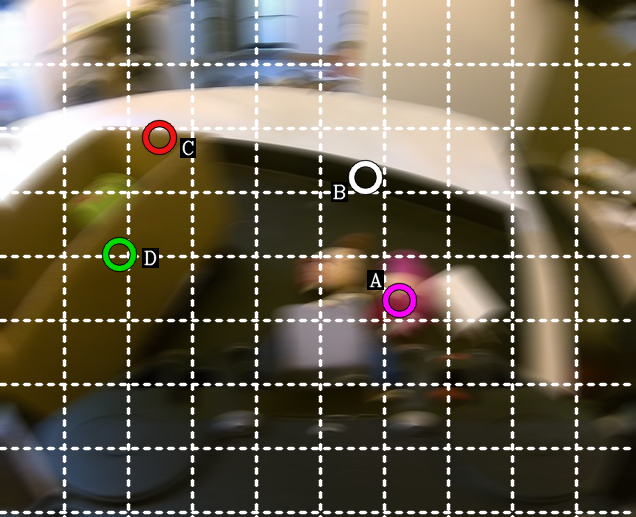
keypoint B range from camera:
280 mm
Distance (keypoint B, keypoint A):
148 mm
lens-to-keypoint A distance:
177 mm
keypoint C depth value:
185 mm
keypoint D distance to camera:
124 mm
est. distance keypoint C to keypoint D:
112 mm
